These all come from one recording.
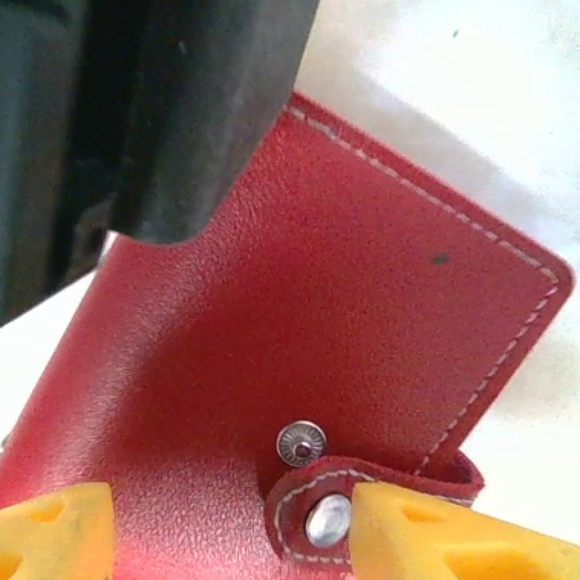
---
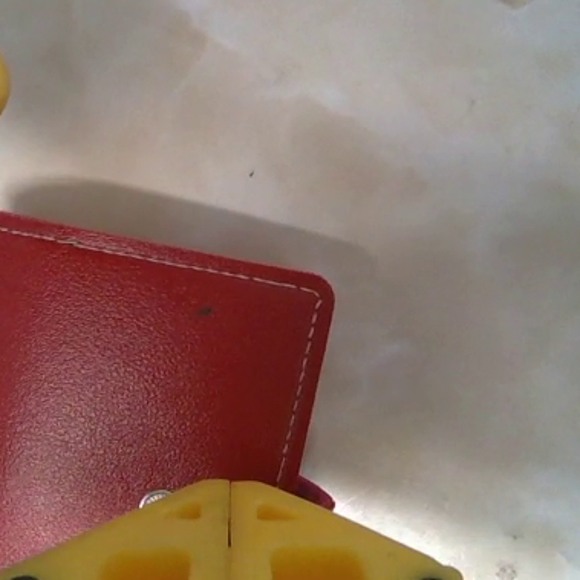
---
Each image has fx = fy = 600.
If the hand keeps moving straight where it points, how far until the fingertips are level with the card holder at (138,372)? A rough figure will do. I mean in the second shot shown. Around 29 millimetres
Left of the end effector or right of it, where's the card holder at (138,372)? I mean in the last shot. Left
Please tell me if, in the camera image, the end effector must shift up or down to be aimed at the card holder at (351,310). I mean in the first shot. Up
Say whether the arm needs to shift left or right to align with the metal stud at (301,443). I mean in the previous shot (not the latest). Right
